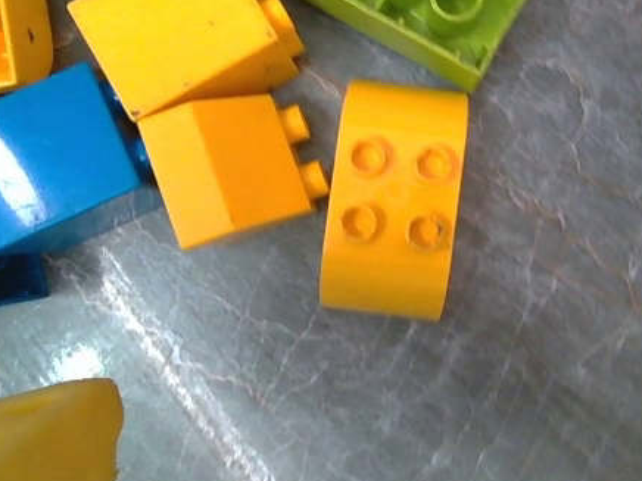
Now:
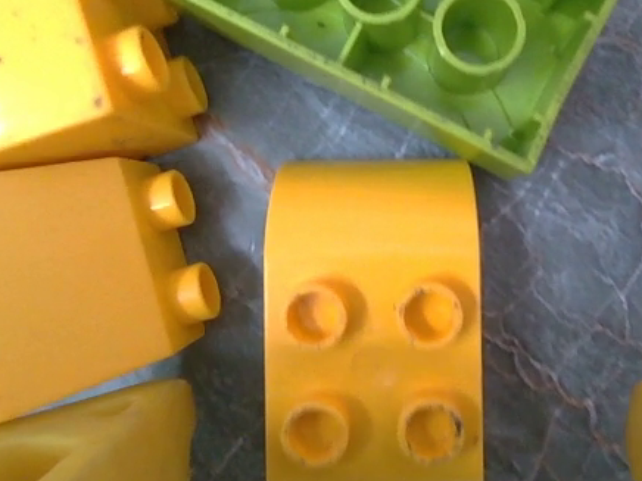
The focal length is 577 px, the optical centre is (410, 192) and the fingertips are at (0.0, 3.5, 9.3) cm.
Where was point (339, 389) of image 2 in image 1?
[374, 200]
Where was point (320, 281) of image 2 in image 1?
[371, 137]
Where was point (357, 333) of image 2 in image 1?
[389, 170]
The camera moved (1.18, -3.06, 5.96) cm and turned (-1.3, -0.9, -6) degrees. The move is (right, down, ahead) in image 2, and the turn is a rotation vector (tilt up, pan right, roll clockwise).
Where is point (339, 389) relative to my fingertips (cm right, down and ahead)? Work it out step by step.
Match in image 1: (374, 200)
Lens distortion: small
Without the rotation = (374, 200) rotated by (1.3, 0.9, 6) degrees = (383, 184)
Disparity in y = 184 - 389 = -205 px
Pixels from centre = 184 - 192 = -8 px
Depth = (focal length × move down - pixels from centre × move ahead) / disparity = (577 × (-3.06) - (-8) × 5.96) / (-205) = (-1765.62 - (-47.68)) / (-205) = -1717.94 / (-205) = 8.4 cm
Right of the camera = (x - centre x) × depth / focal length = (339 - 410) × 8.4 / 577 = -1.0 cm
Down from the camera = (y - centre y) × depth / focal length = (389 - 192) × 8.4 / 577 = 2.9 cm
From the fingertips = (right, down, depth) - fingertips = (-1.0, 2.9, 8.4) - (0.0, 3.5, 9.3) = (-1.0, -0.6, -0.9) cm
Is that point where the fingertips would close? yes
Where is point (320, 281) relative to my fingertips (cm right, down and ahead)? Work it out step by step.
Match in image 1: (371, 137)
Lens distortion: small
Without the rotation = (371, 137) rotated by (1.3, 0.9, 6) degrees = (387, 121)
Disparity in y = 121 - 281 = -160 px
Pixels from centre = 121 - 192 = -71 px
Depth = (focal length × move down - pixels from centre × move ahead) / disparity = (577 × (-3.06) - (-71) × 5.96) / (-160) = (-1765.62 - (-423.16)) / (-160) = -1342.46 / (-160) = 8.4 cm
Right of the camera = (x - centre x) × depth / focal length = (320 - 410) × 8.4 / 577 = -1.3 cm
Down from the camera = (y - centre y) × depth / focal length = (281 - 192) × 8.4 / 577 = 1.3 cm
From the fingertips = (right, down, depth) - fingertips = (-1.3, 1.3, 8.4) - (0.0, 3.5, 9.3) = (-1.3, -2.2, -0.9) cm
Is that point where the fingertips would close? no
